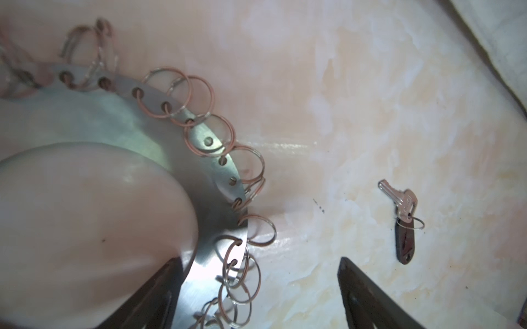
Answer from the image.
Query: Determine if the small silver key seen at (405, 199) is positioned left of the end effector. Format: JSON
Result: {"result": false}
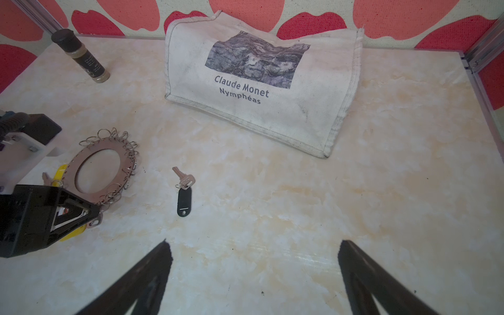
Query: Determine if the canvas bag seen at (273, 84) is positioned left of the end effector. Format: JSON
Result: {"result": false}
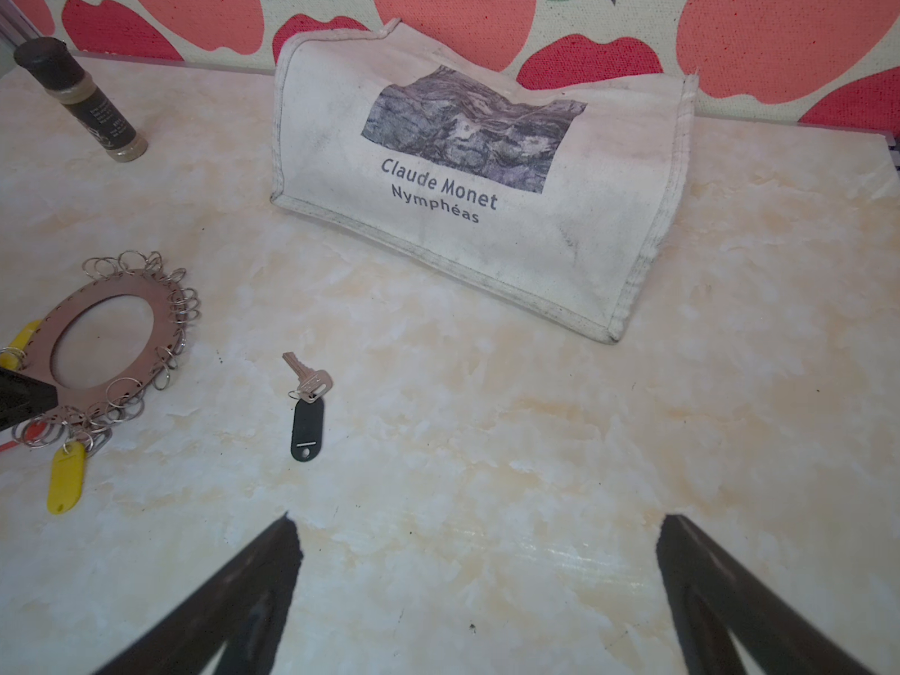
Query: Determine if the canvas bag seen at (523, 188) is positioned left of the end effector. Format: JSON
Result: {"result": false}
